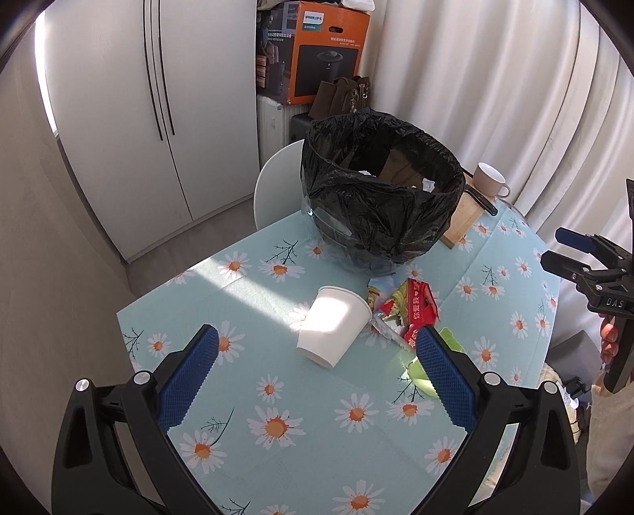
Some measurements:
- Can you tell if pixel column 514, row 352 is closer to the camera than pixel column 410, row 227? True or false?
- false
- Tell me how far into the scene pixel column 418, row 279 sits, measured from the camera. Reply in plain English.
- The camera is 407 millimeters from pixel column 418, row 279.
- What distance separates pixel column 415, row 129 from pixel column 410, row 227? Reply in plain English.
- ~225 millimeters
- Pixel column 361, row 240 vs pixel column 436, row 299: is the first one farther from the camera? True or false?
- false
